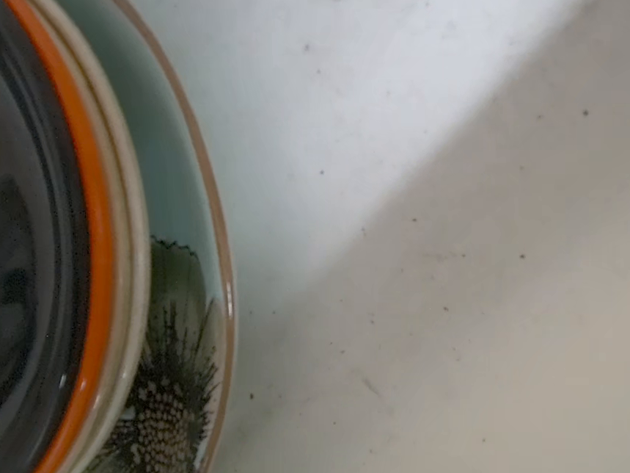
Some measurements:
distance from camera to the spot at (34,110)? Reply in plain English.
11.7 cm.
Estimate the camera's range to the spot at (122,70). Reply in plain English.
That's 12.9 cm.
How far does the spot at (568,153) lie from the point of view of this shot? Reply in plain English.
About 11.3 cm.
What is the distance between the camera and the spot at (317,83)? Reply in plain English.
Roughly 13.7 cm.
What is the distance between the camera and the spot at (488,99)? Reply in plain English.
The camera is 12.0 cm from the spot at (488,99).
Find the depth of the spot at (127,26). Reply in plain English.
Around 13.2 cm.
Camera-to-spot at (203,37) range? Reply in plain English.
I'd say 15.1 cm.
